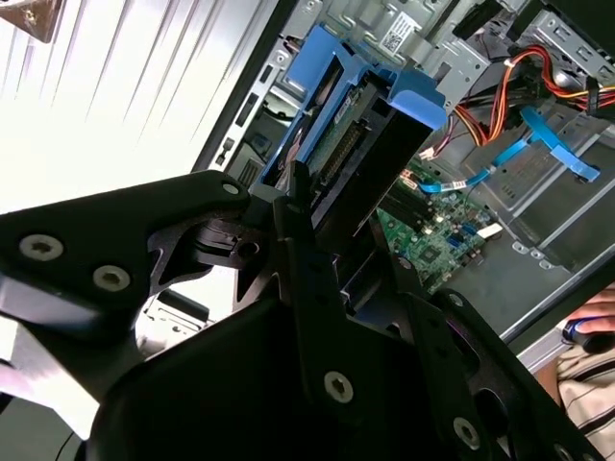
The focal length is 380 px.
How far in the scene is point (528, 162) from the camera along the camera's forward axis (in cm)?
35.0

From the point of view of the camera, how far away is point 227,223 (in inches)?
4.10

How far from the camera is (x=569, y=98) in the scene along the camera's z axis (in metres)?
0.266

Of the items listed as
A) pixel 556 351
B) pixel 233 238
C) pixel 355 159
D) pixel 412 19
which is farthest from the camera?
pixel 556 351

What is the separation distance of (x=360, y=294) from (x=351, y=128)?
5.8 centimetres

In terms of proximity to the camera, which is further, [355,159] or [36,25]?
[36,25]

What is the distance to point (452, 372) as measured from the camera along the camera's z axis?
0.275 feet

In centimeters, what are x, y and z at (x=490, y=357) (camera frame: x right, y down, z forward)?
(5.1, 3.6, 10.5)

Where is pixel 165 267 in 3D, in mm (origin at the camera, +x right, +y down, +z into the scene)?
(-36, 10, 98)

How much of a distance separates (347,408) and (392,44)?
0.819 ft

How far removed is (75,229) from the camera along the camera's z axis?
0.073 meters

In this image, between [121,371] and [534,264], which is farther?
[534,264]

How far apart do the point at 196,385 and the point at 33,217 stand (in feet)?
0.145

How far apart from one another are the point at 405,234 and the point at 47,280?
18.17 inches

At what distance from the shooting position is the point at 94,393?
0.202ft

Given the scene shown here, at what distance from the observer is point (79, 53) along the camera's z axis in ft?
1.361

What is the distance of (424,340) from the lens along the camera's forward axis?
0.089 metres

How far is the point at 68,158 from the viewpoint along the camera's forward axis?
478mm

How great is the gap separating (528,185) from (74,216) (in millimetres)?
358

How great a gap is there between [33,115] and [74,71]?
0.083 meters

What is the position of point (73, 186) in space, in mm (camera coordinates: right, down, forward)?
(-307, -55, 497)

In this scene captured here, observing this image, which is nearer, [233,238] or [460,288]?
[233,238]

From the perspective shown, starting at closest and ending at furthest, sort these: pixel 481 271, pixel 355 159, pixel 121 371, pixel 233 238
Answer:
pixel 121 371 → pixel 233 238 → pixel 355 159 → pixel 481 271
